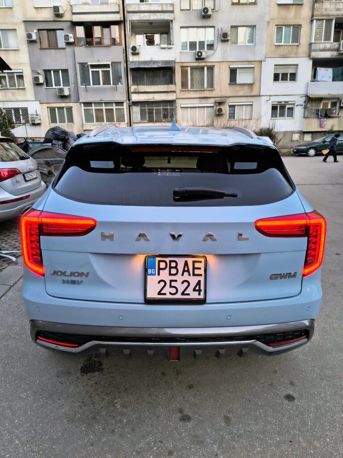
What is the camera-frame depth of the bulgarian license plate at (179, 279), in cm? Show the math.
Edges: (144, 279), (206, 279)
True size parallel to the image plane ≈ 29.4 cm
Size in pixels = 206 − 144 = 62 px
Focal length ≈ 300 px
Distance from the camera = focal length × true size / size in pixels = 300 × 29.4 / 62 = 142.3 cm
